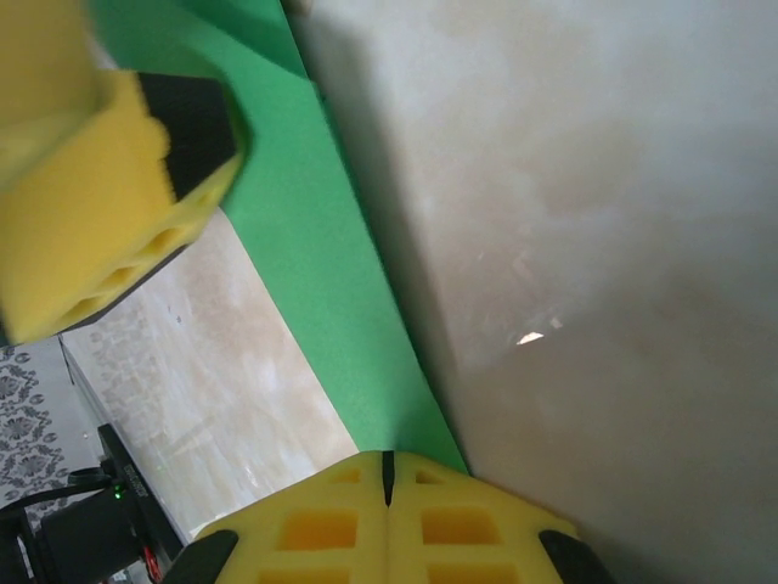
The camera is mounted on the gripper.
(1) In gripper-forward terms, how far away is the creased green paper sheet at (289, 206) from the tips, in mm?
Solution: 21 mm
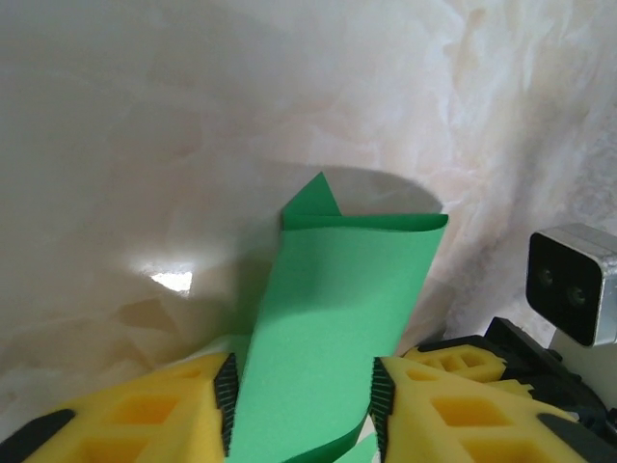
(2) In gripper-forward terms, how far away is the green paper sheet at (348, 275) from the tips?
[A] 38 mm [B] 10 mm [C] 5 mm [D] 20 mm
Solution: D
